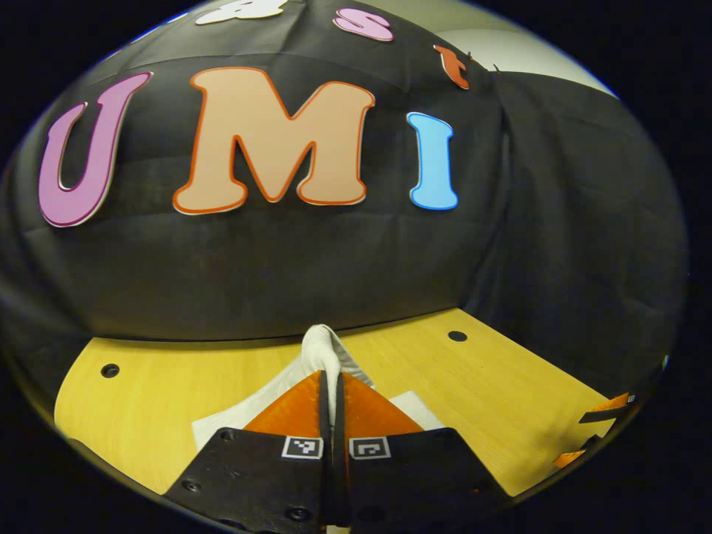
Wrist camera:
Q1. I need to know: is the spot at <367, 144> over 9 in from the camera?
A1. yes

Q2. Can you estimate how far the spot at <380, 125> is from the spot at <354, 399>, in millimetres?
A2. roughly 490 mm

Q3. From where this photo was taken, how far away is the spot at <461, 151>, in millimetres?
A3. roughly 506 mm

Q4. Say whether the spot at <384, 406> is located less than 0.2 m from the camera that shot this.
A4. yes

